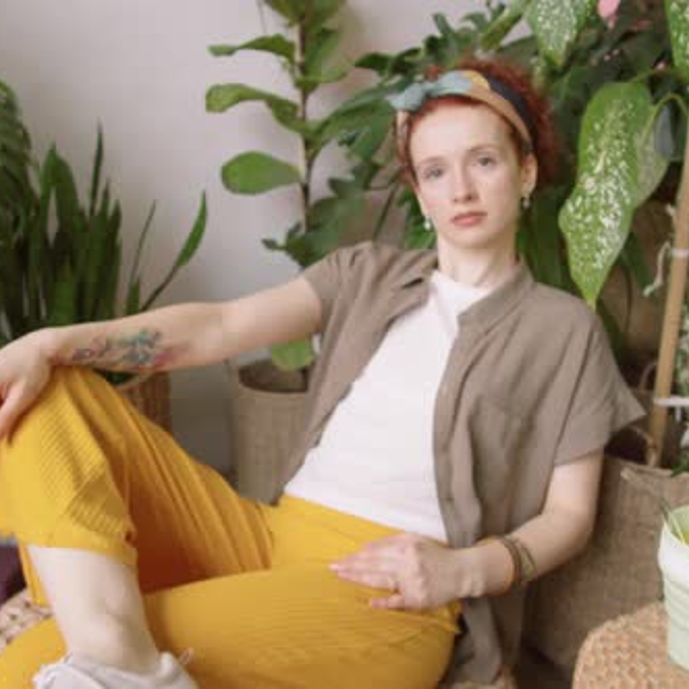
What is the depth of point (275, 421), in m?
2.148
